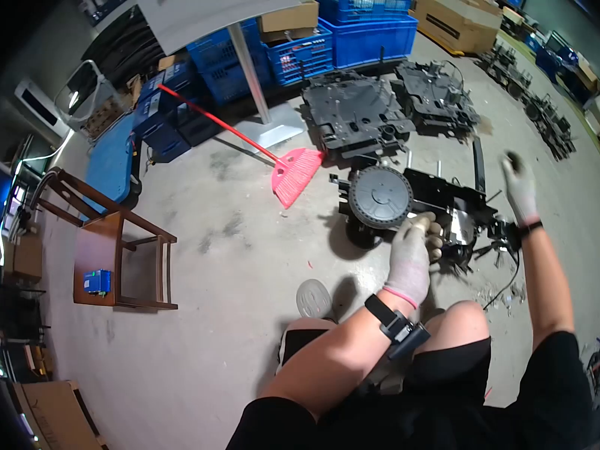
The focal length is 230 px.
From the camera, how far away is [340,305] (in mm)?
876

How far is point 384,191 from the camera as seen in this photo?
1.793 ft

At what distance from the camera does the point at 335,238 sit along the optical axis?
918mm

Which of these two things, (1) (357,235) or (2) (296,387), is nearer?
(2) (296,387)

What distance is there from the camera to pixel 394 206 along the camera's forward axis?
0.536 metres

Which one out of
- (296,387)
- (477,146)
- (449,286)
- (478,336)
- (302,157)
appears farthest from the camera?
(302,157)

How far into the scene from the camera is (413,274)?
277 mm

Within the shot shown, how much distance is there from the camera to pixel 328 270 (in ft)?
2.966

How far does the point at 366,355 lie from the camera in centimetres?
26.4

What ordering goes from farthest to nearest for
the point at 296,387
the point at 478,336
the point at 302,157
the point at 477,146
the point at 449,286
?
the point at 302,157 > the point at 449,286 > the point at 477,146 > the point at 478,336 > the point at 296,387

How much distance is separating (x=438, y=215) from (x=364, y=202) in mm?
240

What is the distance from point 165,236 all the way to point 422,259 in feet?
3.477

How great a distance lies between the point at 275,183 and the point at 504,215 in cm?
88.8

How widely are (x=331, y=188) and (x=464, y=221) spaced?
0.607 metres

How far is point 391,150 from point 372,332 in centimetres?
97.0

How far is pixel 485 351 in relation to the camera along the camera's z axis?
0.309 metres

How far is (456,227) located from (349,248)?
0.447 meters

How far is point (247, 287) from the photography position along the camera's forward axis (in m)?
0.923

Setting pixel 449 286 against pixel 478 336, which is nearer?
pixel 478 336

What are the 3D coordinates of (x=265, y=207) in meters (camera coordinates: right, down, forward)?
(-0.154, -0.080, 1.024)

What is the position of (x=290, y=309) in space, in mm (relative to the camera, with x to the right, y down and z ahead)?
(-42, 335, 870)

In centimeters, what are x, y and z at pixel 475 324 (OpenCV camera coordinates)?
(34.4, 19.3, 32.6)

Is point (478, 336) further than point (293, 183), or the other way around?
point (293, 183)
